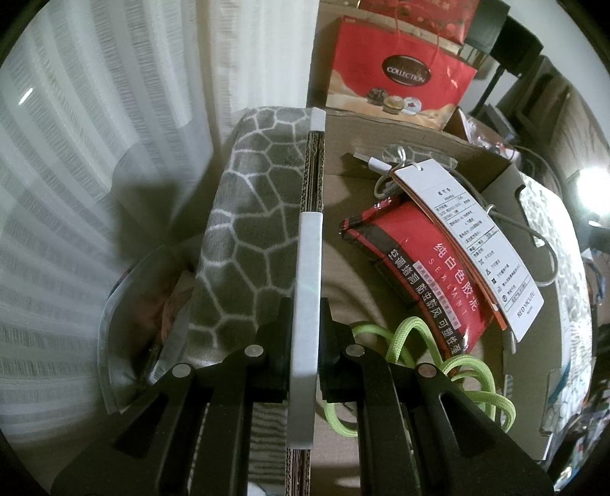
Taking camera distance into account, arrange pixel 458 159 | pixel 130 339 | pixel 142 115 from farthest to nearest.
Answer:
pixel 130 339
pixel 142 115
pixel 458 159

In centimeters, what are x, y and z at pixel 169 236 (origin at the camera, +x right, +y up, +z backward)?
(-20.9, 1.6, -32.1)

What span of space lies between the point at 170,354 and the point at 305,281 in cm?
43.6

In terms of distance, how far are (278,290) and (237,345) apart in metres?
0.043

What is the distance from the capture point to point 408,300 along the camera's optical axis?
0.119m

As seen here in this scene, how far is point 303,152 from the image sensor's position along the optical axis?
0.622 feet

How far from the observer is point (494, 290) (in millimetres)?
84

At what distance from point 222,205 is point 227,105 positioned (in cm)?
11.9

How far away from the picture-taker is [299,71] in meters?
0.304

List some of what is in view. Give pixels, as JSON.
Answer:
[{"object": "cardboard box", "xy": [511, 179]}]

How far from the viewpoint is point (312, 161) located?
111 mm

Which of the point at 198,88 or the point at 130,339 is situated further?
the point at 130,339

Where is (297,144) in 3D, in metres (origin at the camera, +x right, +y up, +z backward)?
(-0.006, 0.089, -0.193)

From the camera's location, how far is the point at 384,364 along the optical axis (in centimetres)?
6.9

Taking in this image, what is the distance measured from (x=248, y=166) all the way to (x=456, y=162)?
0.553 feet

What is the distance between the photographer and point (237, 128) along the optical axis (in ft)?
0.734

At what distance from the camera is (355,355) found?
7.4cm

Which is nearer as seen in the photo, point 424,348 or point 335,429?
point 335,429
